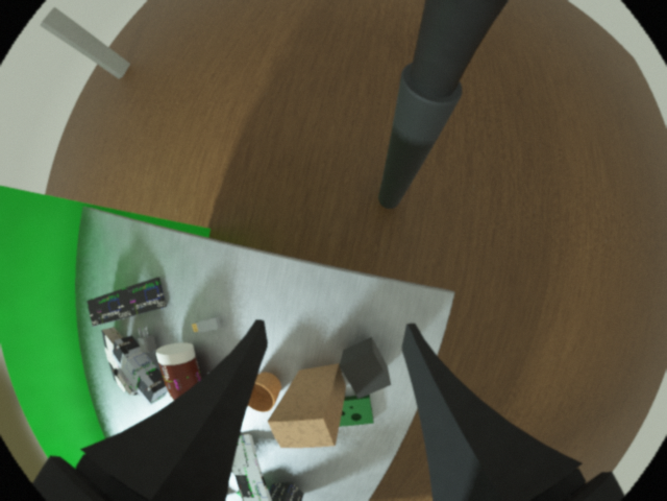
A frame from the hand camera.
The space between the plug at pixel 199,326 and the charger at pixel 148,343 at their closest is 111 mm.
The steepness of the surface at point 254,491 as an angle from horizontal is 36°.
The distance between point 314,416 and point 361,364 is 77 mm.
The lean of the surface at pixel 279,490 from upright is 0°.
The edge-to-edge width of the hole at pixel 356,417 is 14 mm.
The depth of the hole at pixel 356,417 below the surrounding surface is 7 mm.
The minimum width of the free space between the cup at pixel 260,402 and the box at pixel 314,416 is 29 mm.
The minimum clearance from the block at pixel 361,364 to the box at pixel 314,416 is 13 mm.
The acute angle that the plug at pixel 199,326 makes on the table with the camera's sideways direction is 16°.
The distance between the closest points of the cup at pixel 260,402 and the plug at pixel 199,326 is 81 mm.
